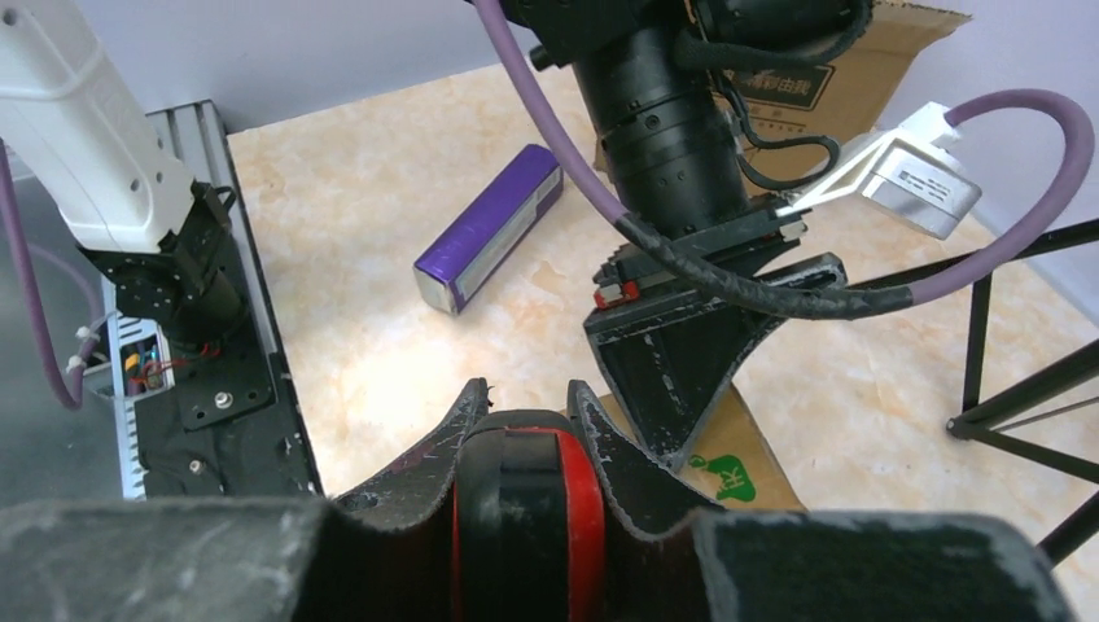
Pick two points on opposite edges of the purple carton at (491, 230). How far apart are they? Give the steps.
True size ≈ 5.9 cm
Opposite edges: (466, 207), (512, 249)
Apparent size = √((512 − 466)² + (249 − 207)²) = 62 px
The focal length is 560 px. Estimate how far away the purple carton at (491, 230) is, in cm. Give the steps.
Distance from the camera = focal length × true size ÷ apparent size = 560 × 5.9 ÷ 62 = 53.3 cm
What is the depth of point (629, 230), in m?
0.190
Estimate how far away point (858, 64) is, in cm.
45.8
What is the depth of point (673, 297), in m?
0.217
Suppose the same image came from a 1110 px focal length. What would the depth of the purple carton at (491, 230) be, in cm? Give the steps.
Distance from the camera = focal length × true size ÷ apparent size = 1110 × 5.9 ÷ 62 = 105.6 cm
